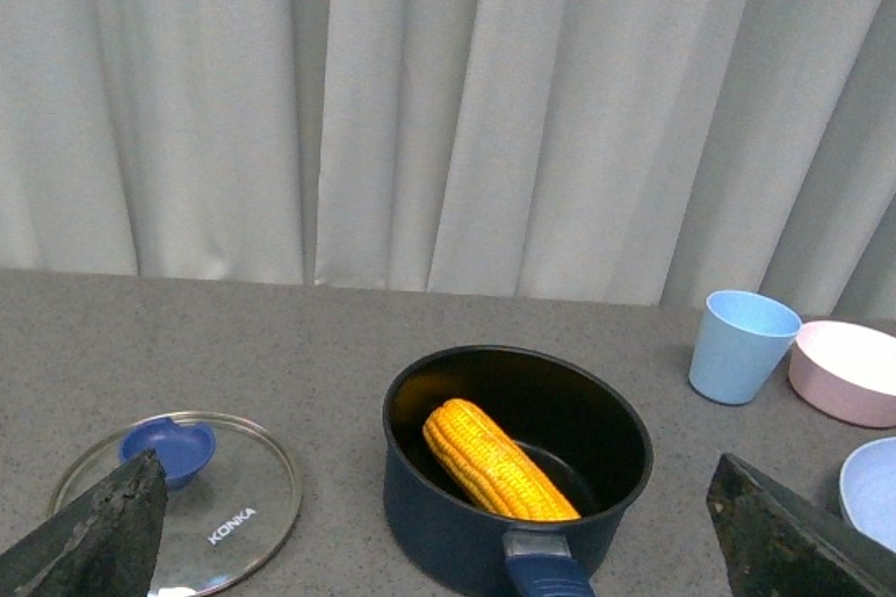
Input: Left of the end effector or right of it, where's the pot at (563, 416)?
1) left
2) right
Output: 2
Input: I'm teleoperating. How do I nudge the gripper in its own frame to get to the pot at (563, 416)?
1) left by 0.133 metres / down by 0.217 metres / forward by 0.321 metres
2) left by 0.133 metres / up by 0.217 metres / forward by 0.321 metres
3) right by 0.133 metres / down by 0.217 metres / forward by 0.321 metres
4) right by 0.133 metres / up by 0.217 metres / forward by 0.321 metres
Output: 3
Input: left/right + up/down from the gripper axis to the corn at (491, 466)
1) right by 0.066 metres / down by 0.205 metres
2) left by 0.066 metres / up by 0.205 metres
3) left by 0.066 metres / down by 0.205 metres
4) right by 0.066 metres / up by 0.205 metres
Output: 1
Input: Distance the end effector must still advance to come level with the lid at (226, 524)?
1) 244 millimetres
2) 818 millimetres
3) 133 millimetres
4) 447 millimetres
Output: 1
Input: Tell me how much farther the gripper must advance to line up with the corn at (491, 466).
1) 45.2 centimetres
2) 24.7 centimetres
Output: 2
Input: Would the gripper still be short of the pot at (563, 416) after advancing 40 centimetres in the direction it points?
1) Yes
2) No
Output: 2
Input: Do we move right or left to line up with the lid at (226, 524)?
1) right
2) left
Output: 2
